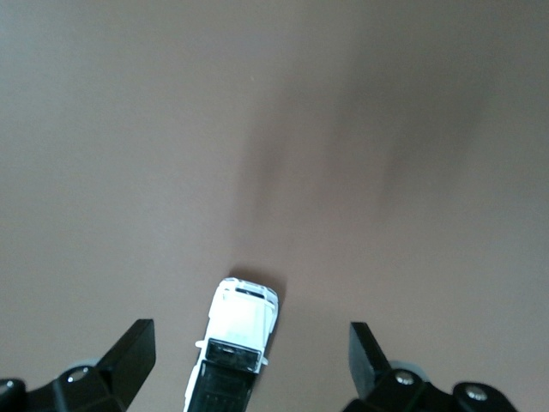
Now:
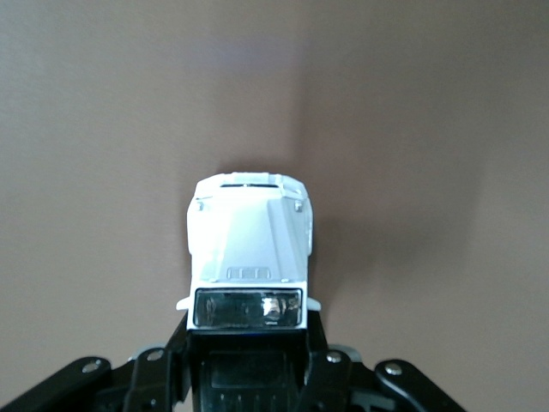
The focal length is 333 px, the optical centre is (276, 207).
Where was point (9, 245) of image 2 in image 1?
[95, 296]
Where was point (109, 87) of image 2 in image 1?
[173, 220]
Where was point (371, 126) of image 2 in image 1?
[316, 260]
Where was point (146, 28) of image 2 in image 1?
[199, 194]
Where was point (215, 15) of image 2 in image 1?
[238, 193]
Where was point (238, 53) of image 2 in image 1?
[248, 213]
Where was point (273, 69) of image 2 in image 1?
[266, 224]
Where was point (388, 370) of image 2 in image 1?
on the gripper
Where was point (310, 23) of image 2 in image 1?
[289, 204]
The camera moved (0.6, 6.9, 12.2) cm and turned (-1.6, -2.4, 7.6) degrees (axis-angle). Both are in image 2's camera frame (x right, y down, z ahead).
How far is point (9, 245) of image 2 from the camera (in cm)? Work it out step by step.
In image 1: (95, 296)
Lens distortion: small
With the camera's turn undone = (95, 296) rotated by (1.6, 2.4, -7.6) degrees = (126, 306)
Parallax in x = 126 - 9 = 117 px
Pixels from centre = 126 - 276 = -150 px
Depth = (focal length * move right - pixels from centre * move ahead) / parallax = (333 * 0.6 - (-150) * 12.2) / 117 = (199.8 - (-1830)) / 117 = 2029.8 / 117 = 17.3 cm
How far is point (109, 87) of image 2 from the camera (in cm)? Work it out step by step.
In image 1: (173, 220)
Lens distortion: small
With the camera's turn undone = (173, 220) rotated by (1.6, 2.4, -7.6) degrees = (190, 223)
Parallax in y = 223 - 87 = 136 px
Pixels from centre = 223 - 207 = 16 px
Depth = (focal length * move down - pixels from centre * move ahead) / parallax = (333 * 6.9 - 16 * 12.2) / 136 = (2297.7 - 195.2) / 136 = 2102.5 / 136 = 15.5 cm
